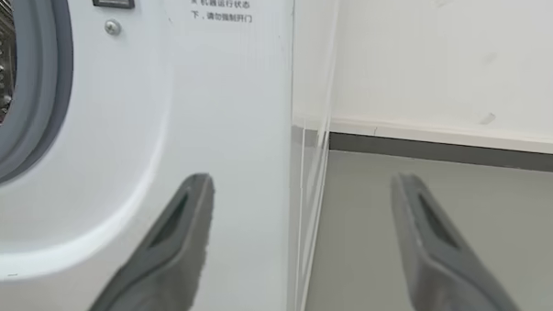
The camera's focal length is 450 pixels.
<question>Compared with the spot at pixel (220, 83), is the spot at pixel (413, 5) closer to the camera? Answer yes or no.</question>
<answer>no</answer>
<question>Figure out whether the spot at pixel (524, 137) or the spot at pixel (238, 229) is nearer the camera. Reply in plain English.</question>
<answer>The spot at pixel (238, 229) is closer.</answer>
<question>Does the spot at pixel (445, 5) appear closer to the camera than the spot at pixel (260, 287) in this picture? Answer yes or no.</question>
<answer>no</answer>
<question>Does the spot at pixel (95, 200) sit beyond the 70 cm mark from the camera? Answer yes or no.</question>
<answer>no</answer>
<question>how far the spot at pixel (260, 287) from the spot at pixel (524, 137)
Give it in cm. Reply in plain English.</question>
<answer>The distance is about 71.9 cm.</answer>
